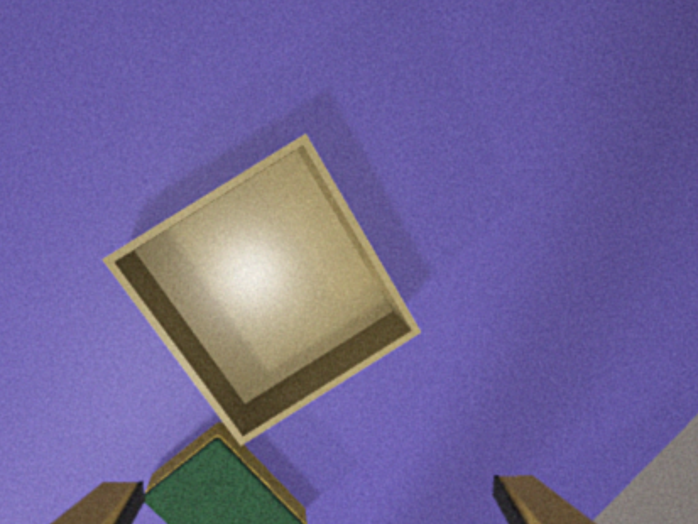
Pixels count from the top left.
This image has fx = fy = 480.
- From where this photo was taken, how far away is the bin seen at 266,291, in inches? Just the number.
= 13.4
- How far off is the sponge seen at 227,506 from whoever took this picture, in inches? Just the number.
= 13.1
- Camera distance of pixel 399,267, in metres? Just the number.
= 0.358
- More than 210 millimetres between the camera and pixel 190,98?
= Yes.
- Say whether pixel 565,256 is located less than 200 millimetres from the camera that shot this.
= No.
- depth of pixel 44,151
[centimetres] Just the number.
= 30.2
